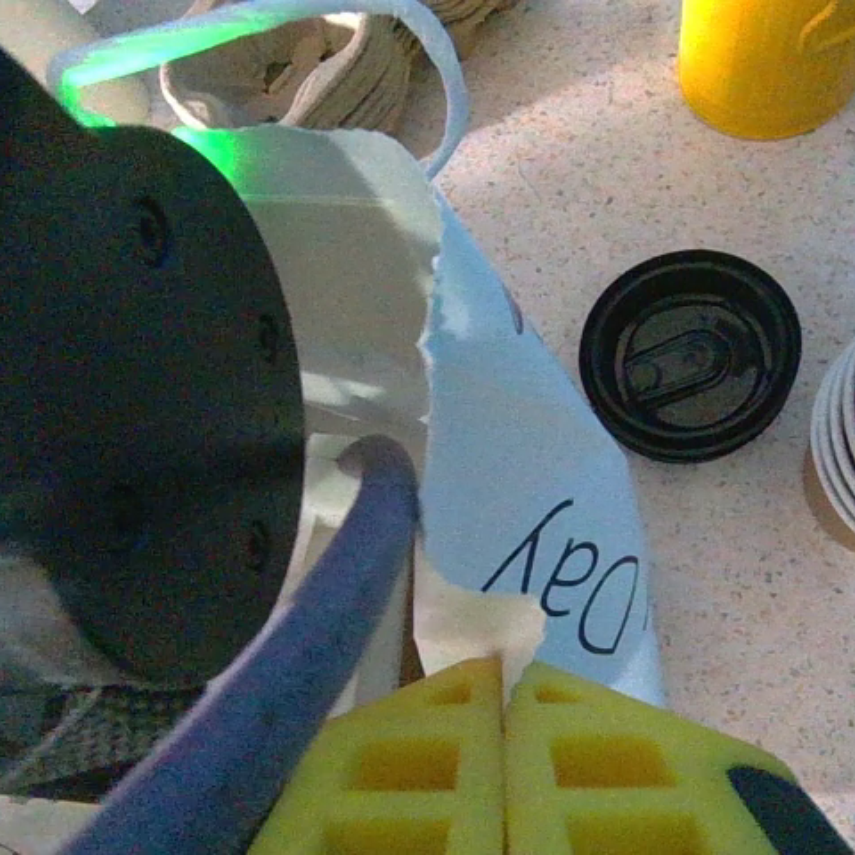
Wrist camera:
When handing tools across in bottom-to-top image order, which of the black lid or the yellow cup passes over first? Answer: the black lid
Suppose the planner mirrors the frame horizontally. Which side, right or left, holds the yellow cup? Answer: left
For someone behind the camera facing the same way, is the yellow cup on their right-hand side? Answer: yes
